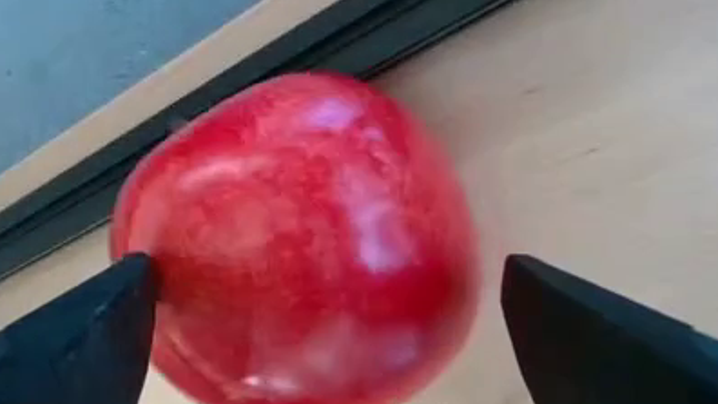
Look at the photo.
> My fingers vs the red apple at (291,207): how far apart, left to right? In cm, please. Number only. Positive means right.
-0.9
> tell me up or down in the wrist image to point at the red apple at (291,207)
up
